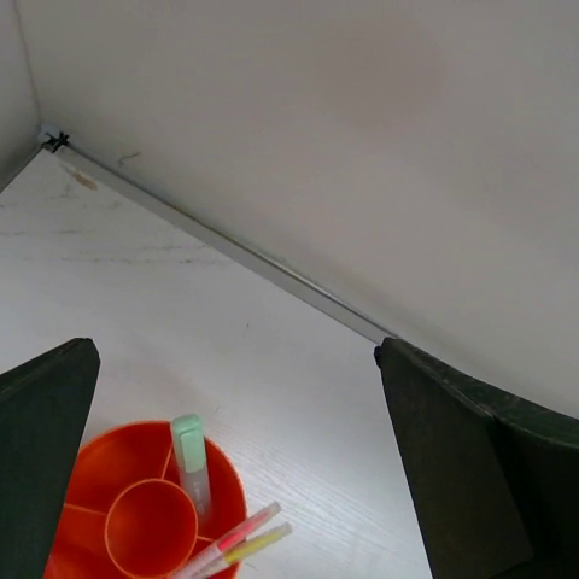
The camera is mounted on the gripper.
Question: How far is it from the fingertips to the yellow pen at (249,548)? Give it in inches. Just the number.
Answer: 10.0

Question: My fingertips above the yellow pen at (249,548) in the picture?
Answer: yes

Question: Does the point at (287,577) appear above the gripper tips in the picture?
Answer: no

